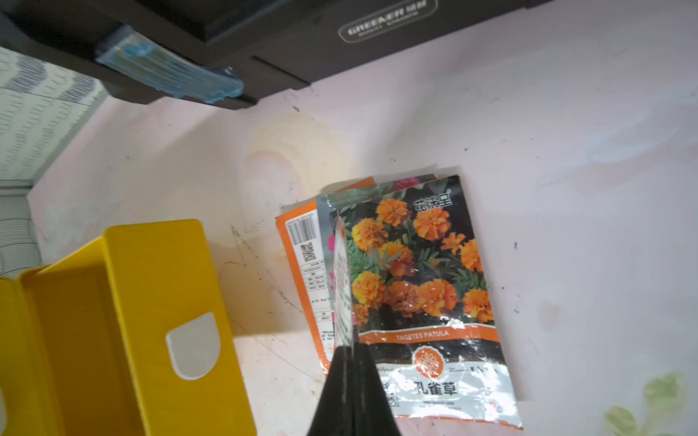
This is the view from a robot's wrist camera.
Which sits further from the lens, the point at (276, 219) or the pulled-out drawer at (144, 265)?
The point at (276, 219)
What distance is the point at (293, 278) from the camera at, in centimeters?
26.8 centimeters
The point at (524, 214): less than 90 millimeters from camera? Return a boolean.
False
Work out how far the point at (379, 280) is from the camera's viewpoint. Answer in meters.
0.220 meters
